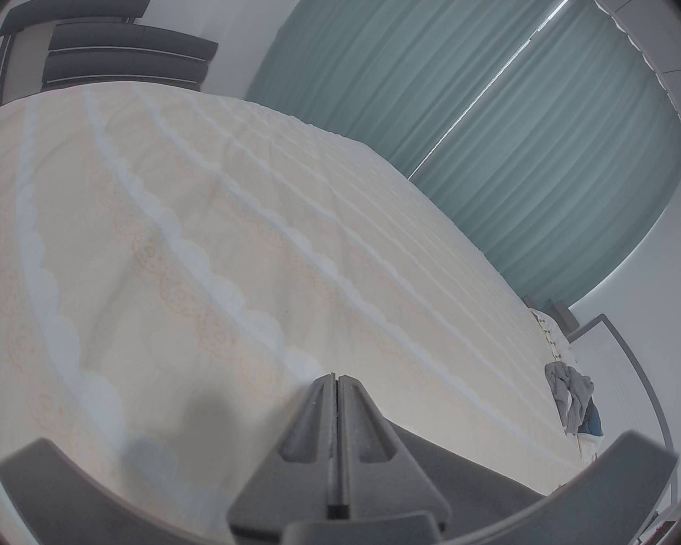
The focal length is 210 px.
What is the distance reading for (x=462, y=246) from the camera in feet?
2.321

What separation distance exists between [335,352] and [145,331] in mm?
98

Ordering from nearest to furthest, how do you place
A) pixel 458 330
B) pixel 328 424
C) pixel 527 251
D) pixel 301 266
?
1. pixel 328 424
2. pixel 301 266
3. pixel 458 330
4. pixel 527 251

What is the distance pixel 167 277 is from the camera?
88mm

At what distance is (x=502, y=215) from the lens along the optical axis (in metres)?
1.206

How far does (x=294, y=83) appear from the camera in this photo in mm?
1300

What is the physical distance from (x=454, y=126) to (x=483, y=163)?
30.4cm

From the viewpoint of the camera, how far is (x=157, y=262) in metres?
0.088

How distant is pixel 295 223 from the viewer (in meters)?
0.180

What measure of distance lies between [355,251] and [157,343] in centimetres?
17.5

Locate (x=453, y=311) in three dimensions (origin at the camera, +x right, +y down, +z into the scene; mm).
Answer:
(153, 53, 266)

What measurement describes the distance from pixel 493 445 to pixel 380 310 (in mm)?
185

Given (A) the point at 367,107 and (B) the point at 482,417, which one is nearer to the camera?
(B) the point at 482,417

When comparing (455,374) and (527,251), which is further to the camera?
(527,251)

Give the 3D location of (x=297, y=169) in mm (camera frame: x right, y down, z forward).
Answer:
(-57, -136, 262)

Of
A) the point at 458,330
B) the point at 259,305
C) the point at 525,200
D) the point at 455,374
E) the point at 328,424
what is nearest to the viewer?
the point at 328,424

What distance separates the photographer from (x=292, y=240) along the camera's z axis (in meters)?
0.162

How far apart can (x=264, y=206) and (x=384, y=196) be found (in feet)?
1.107

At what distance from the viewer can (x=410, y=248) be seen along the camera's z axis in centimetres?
31.8

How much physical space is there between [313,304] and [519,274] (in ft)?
5.920

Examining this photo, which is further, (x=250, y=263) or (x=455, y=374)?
(x=455, y=374)

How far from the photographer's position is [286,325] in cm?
11.5

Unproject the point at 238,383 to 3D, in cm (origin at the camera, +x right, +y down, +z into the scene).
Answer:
(-4.5, 4.9, 8.1)
